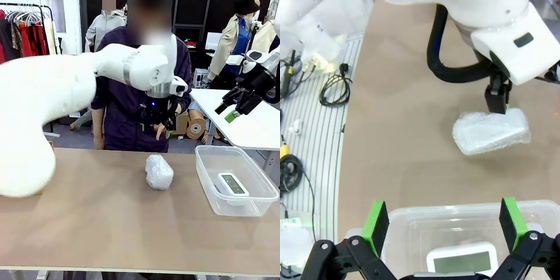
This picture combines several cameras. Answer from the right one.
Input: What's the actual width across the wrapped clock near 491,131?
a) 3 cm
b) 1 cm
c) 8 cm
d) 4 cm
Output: c)
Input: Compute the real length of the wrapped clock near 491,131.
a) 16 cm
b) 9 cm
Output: a)
